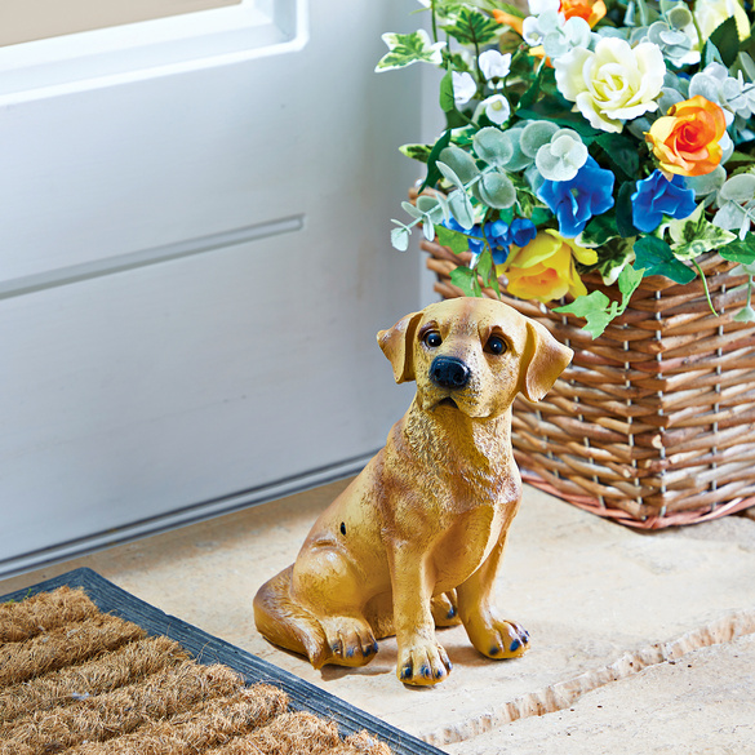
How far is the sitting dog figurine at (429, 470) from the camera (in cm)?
177.2
